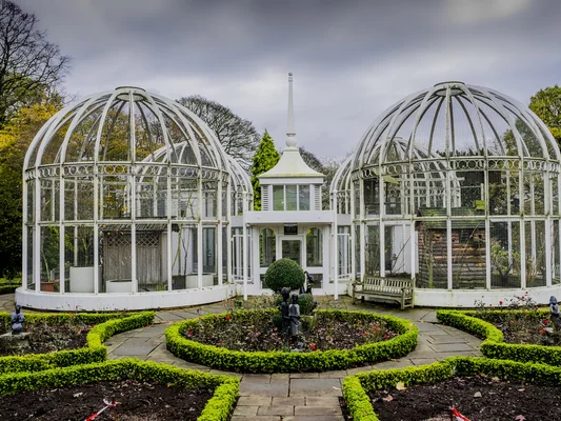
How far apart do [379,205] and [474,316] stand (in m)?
5.15

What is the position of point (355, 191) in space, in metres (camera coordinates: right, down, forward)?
(2.77, -0.72, 17.25)

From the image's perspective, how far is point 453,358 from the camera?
25.3 ft

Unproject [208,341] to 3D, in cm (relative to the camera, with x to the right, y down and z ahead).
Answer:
(-147, 268, 957)

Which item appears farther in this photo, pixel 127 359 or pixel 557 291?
pixel 557 291

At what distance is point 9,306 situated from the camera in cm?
1507

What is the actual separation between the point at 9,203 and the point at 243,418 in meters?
22.0

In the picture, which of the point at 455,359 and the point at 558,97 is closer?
the point at 455,359

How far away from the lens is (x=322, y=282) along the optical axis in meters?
17.2

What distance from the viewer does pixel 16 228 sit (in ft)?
77.5

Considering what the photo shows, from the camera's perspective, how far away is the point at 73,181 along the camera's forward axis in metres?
16.2

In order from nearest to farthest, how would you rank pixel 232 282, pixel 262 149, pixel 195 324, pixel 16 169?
pixel 195 324 → pixel 232 282 → pixel 16 169 → pixel 262 149

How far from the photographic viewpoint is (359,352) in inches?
326

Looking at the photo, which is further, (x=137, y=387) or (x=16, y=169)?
(x=16, y=169)

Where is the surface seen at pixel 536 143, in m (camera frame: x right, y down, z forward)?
(8.15, -2.13, 14.76)

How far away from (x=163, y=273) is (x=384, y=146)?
8.23 metres

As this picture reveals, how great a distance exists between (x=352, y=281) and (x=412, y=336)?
731cm

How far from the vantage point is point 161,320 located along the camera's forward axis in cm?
1253

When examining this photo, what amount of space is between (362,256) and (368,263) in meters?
0.37

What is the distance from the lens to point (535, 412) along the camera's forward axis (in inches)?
236

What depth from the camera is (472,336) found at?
10284 mm

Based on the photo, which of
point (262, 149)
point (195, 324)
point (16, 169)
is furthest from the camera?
point (262, 149)

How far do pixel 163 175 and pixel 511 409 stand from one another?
11.6m
